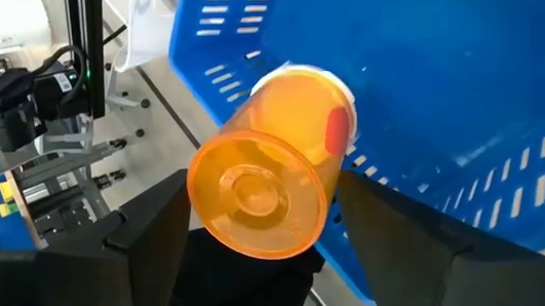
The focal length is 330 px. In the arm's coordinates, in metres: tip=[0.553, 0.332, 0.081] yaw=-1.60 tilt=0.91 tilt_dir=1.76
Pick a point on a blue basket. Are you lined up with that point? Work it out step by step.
Blue basket: pixel (439, 62)
Where the gripper would land, going straight down: (265, 182)
Gap right in the image ≈ 0.012 m
Gap up in the image ≈ 0.026 m
Image right, in the arm's axes = (cos(yaw), sin(yaw)) = (cos(-1.60), sin(-1.60)) = (-0.029, -1.000)
Image up, in the arm's axes = (-sin(yaw), cos(yaw)) = (1.000, -0.029)
Move = gap right × image right + gap up × image up = 0.012 × (-0.029, -1.000) + 0.026 × (1.000, -0.029) = (0.026, -0.013) m
Target = tip + move = (0.553, 0.332) + (0.026, -0.013) = (0.579, 0.319) m
Length of the move = √(0.026² + (-0.013)²) = 0.029 m
Lined up (within 0.02 m)? 0.029 ≥ 0.02, so no
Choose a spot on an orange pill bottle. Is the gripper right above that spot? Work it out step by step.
Orange pill bottle: pixel (271, 186)
Where the gripper would land, going straight down: (265, 182)
Gap right in the image ≈ 0.011 m
Gap up in the image ≈ 0.009 m
Image right, in the arm's axes = (cos(yaw), sin(yaw)) = (cos(-1.60), sin(-1.60)) = (-0.029, -1.000)
Image up, in the arm's axes = (-sin(yaw), cos(yaw)) = (1.000, -0.029)
Move = gap right × image right + gap up × image up = 0.011 × (-0.029, -1.000) + 0.009 × (1.000, -0.029) = (0.009, -0.011) m
Target = tip + move = (0.553, 0.332) + (0.009, -0.011) = (0.562, 0.321) m
Length of the move = √(0.009² + (-0.011)²) = 0.014 m
Lined up (within 0.02 m)? 0.014 < 0.02, so yes
